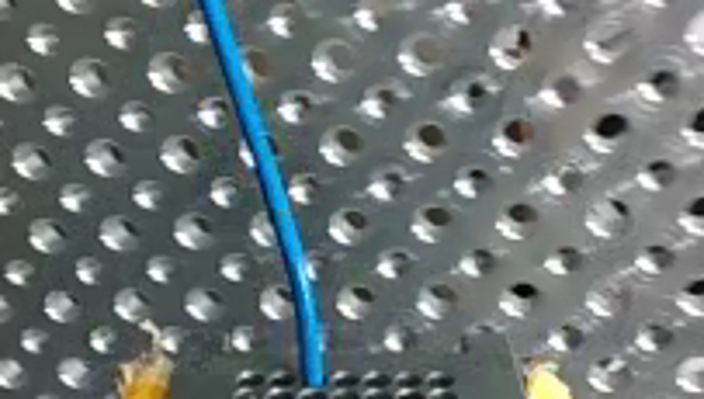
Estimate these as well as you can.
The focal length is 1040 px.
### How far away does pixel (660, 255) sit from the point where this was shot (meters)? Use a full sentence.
The camera is separated from pixel (660, 255) by 0.24 meters.

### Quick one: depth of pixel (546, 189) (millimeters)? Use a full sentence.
The estimated depth of pixel (546, 189) from the camera is 240 millimeters.

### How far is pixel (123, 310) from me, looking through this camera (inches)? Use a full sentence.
In camera coordinates, pixel (123, 310) has a depth of 11 inches.

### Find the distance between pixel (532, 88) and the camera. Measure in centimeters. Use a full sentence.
Looking through the camera, pixel (532, 88) is about 23 centimeters away.

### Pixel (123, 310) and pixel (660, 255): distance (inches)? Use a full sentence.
Pixel (123, 310) and pixel (660, 255) sit about 5 inches from each other.

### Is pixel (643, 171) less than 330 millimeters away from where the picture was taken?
Yep

